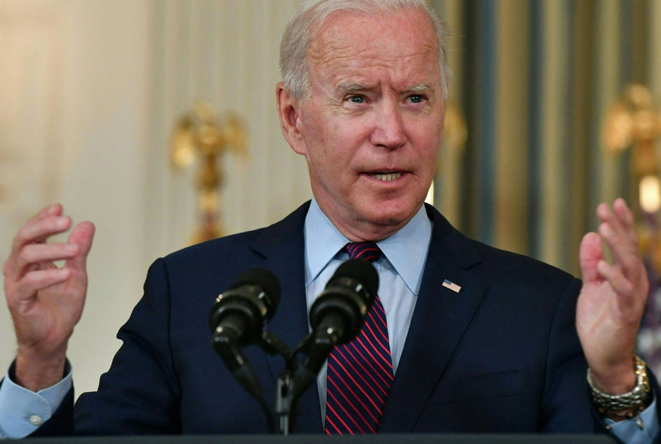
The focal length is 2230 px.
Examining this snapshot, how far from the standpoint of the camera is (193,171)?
1139 centimetres

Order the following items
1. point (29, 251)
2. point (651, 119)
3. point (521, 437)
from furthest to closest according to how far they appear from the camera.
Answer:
point (651, 119), point (29, 251), point (521, 437)

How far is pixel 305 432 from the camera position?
4.21m

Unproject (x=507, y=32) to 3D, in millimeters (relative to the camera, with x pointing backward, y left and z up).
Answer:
(-11064, -880, 945)

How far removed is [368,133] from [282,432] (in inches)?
62.5

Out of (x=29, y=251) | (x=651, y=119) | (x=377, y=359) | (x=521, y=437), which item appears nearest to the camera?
(x=521, y=437)

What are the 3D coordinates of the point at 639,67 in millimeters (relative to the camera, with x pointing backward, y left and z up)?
(-10709, -1489, 743)

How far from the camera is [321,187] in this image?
494cm

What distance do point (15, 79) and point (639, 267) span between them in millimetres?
8268

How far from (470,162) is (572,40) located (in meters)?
0.79

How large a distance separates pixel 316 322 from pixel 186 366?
139 cm

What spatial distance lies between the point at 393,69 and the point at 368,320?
1.72 feet

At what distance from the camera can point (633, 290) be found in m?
3.53

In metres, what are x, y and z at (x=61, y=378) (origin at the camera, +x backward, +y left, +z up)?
(-4.05, 0.49, -0.28)

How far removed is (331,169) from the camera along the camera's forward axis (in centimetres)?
475

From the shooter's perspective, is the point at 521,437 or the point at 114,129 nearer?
the point at 521,437

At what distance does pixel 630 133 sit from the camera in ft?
34.5

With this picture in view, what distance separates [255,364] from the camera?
4.39 meters

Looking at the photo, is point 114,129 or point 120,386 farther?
point 114,129

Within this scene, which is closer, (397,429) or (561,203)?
(397,429)

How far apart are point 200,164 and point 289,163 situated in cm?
45

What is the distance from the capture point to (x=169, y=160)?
11.4 meters

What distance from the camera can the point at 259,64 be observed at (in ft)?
37.8
